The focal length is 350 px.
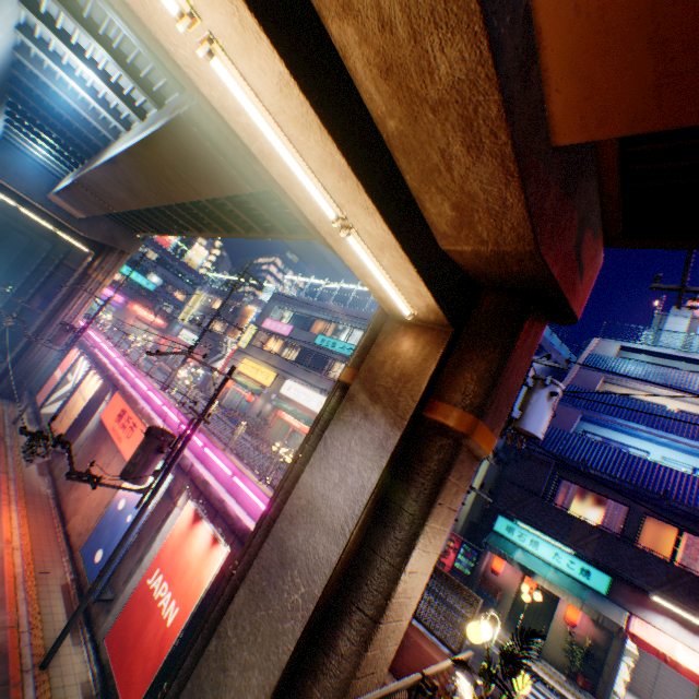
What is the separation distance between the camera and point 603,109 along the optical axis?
3.51 metres

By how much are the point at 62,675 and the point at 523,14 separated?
17172mm

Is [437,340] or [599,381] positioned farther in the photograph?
[599,381]

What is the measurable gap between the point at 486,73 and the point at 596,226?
4.52m

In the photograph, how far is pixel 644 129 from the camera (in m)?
3.48

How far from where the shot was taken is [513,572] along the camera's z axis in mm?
15633

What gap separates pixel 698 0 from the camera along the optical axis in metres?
2.60

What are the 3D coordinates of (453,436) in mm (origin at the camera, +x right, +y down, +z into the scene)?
(1754, 1461, 5879)

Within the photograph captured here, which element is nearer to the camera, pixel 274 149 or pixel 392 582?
pixel 274 149

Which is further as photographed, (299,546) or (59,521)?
(59,521)

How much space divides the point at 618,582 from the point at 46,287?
5030 centimetres

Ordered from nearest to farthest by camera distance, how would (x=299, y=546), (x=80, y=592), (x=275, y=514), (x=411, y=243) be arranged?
(x=411, y=243) < (x=299, y=546) < (x=275, y=514) < (x=80, y=592)

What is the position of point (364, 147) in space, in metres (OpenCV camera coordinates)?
(0.17, -2.29, 3.98)

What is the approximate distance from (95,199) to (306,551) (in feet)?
67.5

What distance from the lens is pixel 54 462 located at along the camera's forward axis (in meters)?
19.9

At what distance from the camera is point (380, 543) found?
564 centimetres

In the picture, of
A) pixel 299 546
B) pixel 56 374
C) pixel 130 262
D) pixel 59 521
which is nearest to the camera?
pixel 299 546

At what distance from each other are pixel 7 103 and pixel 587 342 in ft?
113

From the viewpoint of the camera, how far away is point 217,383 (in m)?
33.9

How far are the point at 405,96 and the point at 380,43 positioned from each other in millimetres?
503

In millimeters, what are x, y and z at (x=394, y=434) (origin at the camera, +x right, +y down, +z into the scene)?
(778, 1453, 6000)

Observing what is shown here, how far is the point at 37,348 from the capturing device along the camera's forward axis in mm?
26375

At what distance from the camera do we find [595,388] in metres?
18.9
